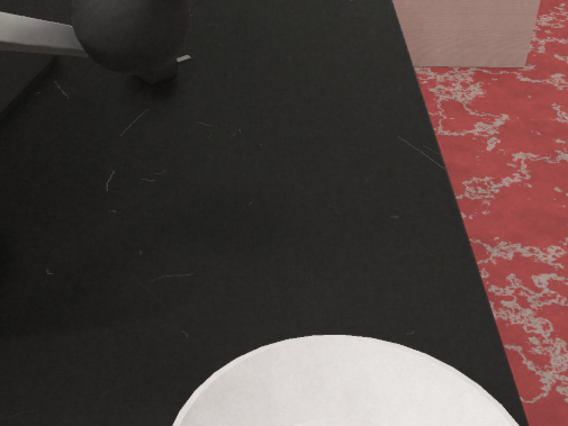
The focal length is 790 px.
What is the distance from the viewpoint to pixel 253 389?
0.380 meters

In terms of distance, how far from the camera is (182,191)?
0.540 meters

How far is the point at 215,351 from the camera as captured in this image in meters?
0.421

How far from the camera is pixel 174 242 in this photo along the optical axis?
0.495m

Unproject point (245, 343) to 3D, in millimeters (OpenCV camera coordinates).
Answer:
(-21, 71, 427)

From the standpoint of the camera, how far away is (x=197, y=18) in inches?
30.77

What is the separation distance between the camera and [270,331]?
0.435 m

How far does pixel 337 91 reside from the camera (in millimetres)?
664

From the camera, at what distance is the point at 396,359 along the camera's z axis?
393 mm

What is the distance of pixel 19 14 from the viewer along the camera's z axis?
2.563 ft
